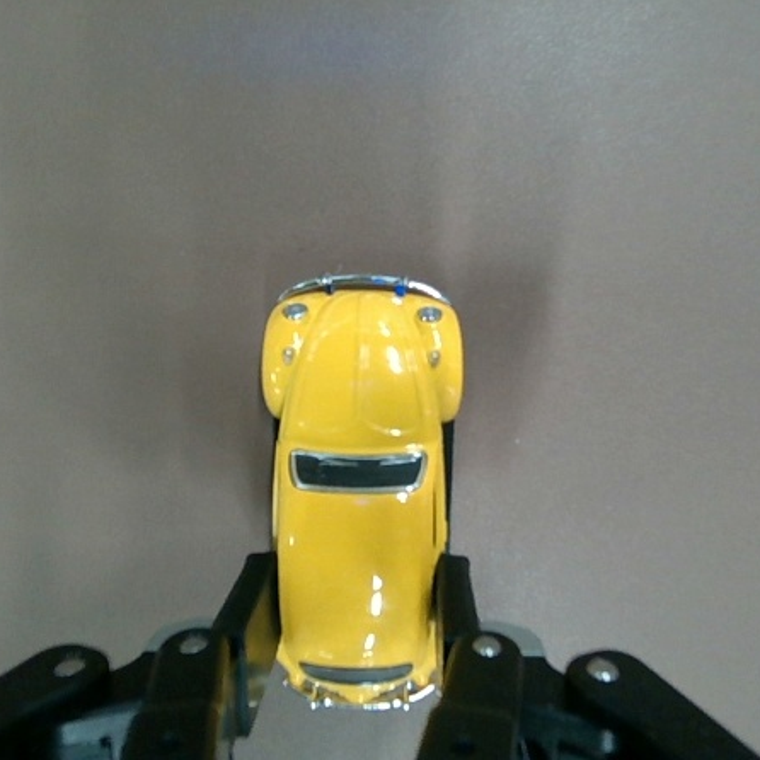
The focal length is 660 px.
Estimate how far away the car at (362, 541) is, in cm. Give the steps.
Physical span: about 9.8 cm
Edge pixels: (362, 275), (362, 708)
Span in the image = 708 - 275 = 433 px
Depth = focal length * physical span / span in the image = 660 * 9.8 / 433 = 14.9 cm
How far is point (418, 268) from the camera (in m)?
0.16
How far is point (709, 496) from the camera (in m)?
0.17
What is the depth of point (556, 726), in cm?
10.4
